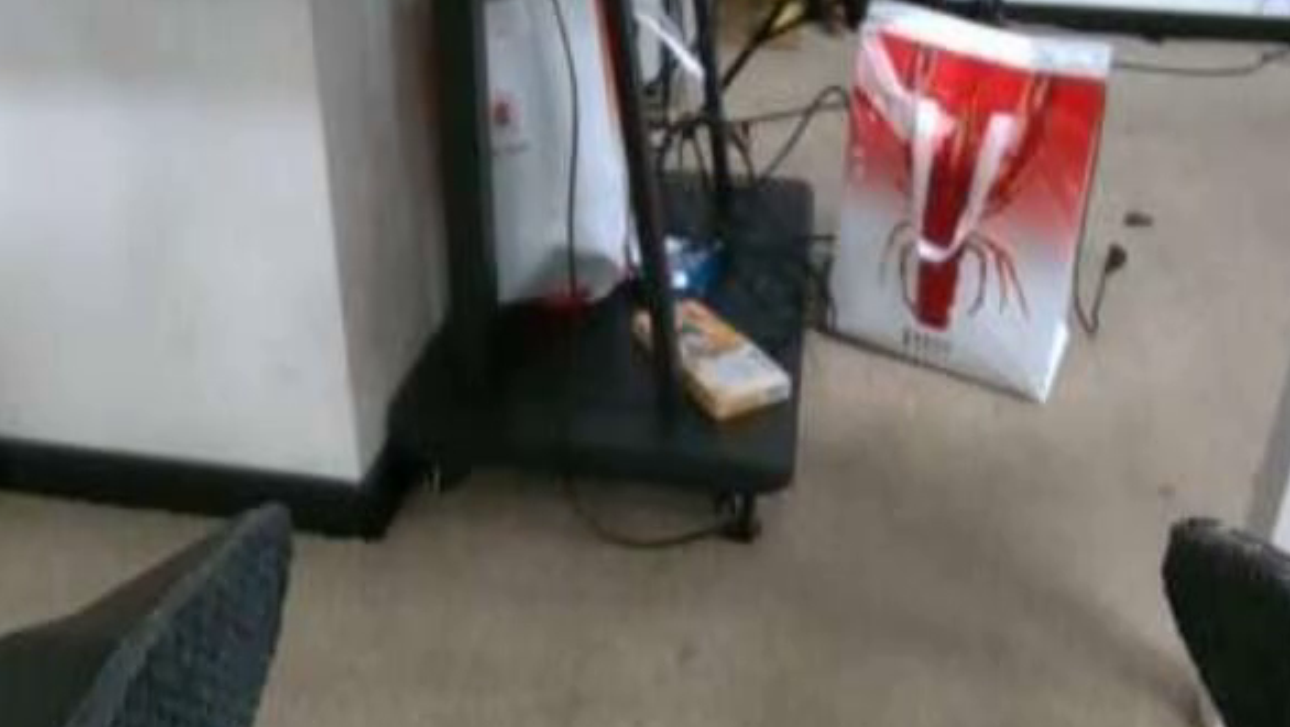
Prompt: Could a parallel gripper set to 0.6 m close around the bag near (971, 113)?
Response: Yes.

